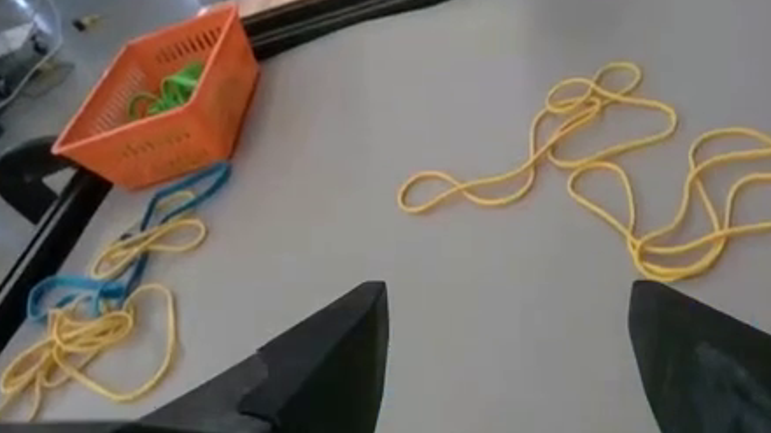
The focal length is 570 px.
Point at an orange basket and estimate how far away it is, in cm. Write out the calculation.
Position in the image: (141, 151)
Edge pixels: (53, 148), (258, 69)
Span in pixels = √((258 − 53)² + (148 − 69)²) = 220 px
Real span ≈ 16.0 cm
Distance = focal length × real span / span in pixels = 570 × 16.0 / 220 = 41.5 cm
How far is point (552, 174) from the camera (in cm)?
29.9
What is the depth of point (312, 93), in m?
0.439
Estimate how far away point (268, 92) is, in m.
0.465
